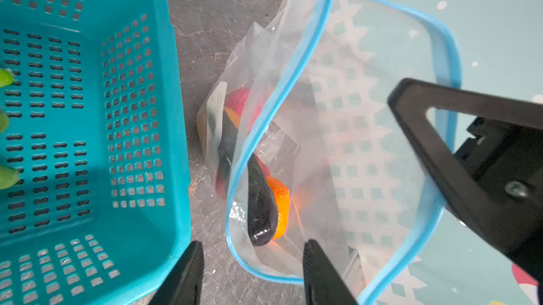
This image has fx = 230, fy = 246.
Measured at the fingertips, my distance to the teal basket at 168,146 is 125 mm.
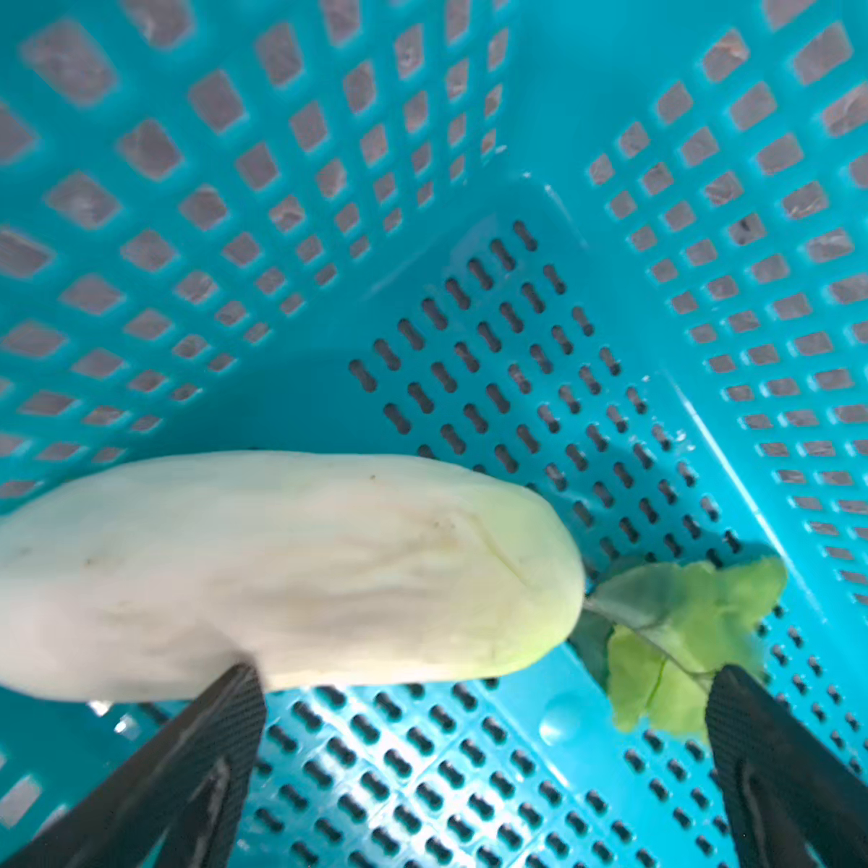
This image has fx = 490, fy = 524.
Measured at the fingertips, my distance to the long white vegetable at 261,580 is 48 mm.
